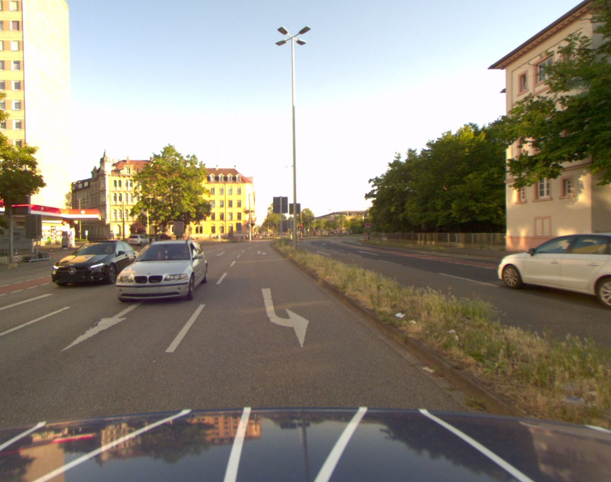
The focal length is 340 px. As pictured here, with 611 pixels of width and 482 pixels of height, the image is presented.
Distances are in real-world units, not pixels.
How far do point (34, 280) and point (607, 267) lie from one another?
56.6 feet

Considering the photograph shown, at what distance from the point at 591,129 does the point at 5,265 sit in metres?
30.5

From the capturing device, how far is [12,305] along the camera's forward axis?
25.2 feet

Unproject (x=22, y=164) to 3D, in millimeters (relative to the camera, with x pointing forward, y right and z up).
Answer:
(17072, -16299, 4388)

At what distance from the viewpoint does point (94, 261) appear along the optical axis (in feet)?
32.9

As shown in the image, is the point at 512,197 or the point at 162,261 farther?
the point at 512,197

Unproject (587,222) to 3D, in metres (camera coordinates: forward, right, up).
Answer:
(20.40, 14.05, 0.98)

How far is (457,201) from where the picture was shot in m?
31.1

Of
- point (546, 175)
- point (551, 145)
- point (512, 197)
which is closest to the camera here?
point (551, 145)

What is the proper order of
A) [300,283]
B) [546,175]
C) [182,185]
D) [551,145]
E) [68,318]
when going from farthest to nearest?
[182,185], [546,175], [551,145], [300,283], [68,318]

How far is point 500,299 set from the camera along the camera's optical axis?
897cm

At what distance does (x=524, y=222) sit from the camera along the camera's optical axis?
24.5 m

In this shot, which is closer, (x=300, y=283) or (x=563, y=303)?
(x=563, y=303)

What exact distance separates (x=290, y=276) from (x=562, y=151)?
1471 cm

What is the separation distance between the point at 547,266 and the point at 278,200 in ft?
159

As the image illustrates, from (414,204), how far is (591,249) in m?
28.8

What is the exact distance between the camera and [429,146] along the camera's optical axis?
3573cm

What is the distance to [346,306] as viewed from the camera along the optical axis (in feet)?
24.0

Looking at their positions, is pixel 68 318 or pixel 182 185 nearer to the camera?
pixel 68 318

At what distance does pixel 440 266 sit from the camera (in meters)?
16.8

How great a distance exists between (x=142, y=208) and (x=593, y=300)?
58.1 metres

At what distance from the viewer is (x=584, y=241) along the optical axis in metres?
20.6

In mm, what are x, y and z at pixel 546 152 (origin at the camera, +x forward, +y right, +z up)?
(19090, 11419, 4385)
